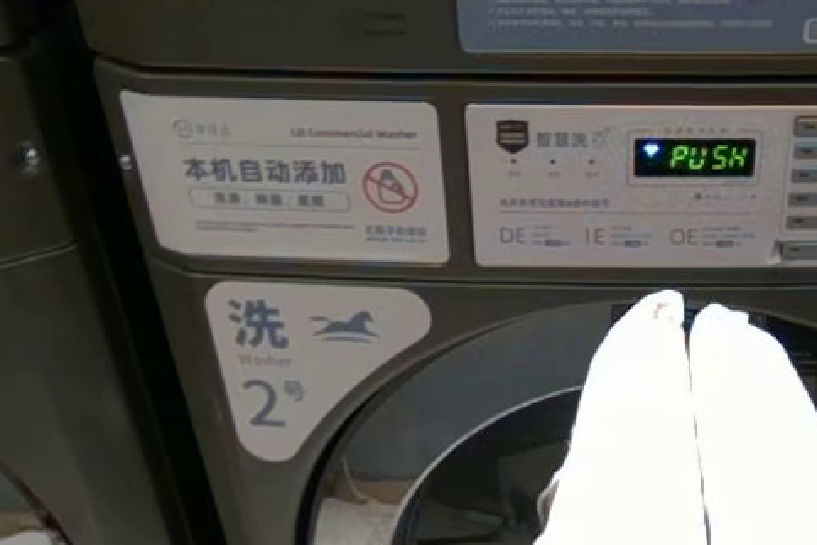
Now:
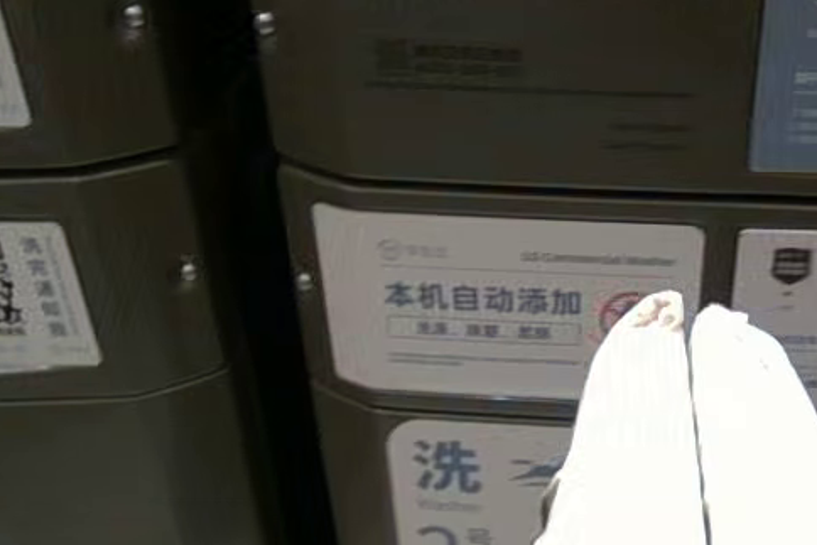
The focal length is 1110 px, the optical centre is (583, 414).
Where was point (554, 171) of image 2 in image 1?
[304, 55]
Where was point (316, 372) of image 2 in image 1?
[145, 243]
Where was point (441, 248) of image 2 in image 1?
[224, 127]
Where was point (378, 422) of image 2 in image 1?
[195, 285]
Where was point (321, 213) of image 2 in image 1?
[126, 99]
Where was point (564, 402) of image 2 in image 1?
[345, 263]
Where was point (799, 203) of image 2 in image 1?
[509, 80]
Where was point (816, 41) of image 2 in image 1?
out of view
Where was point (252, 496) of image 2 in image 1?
[111, 362]
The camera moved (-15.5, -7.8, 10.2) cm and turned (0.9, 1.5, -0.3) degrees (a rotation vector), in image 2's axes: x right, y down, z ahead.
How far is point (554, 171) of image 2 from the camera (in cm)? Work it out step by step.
Match in image 1: (304, 55)
Lens distortion: small
With the camera's turn undone = (304, 55) rotated by (-0.9, -1.5, 0.3) degrees = (276, 70)
Shift in x = 276 − 554 = -278 px
Pixels from centre = 276 − 583 = -307 px
Depth = (focal length × move right − pixels from centre × move ahead) / shift = (1110 × (-15.5) − (-307) × 10.2) / (-278) = (-17205 − (-3131.4)) / (-278) = -14073.6 / (-278) = 50.6 cm
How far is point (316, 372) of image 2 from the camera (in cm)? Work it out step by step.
Match in image 1: (145, 243)
Lens distortion: small
With the camera's turn undone = (145, 243) rotated by (-0.9, -1.5, 0.3) degrees = (113, 257)
Shift in x = 113 − 316 = -203 px
Pixels from centre = 113 − 583 = -470 px
Depth = (focal length × move right − pixels from centre × move ahead) / shift = (1110 × (-15.5) − (-470) × 10.2) / (-203) = (-17205 − (-4794)) / (-203) = -12411 / (-203) = 61.1 cm
